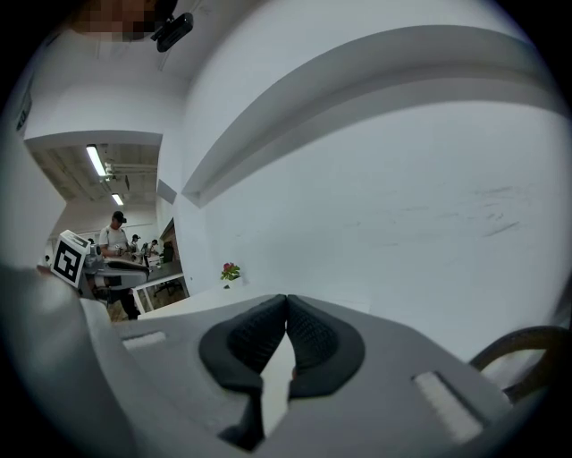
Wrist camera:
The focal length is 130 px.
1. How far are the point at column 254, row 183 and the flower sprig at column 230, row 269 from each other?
46.4 centimeters
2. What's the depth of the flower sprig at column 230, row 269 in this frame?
67.3 centimeters
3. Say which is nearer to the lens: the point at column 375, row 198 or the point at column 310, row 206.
the point at column 375, row 198
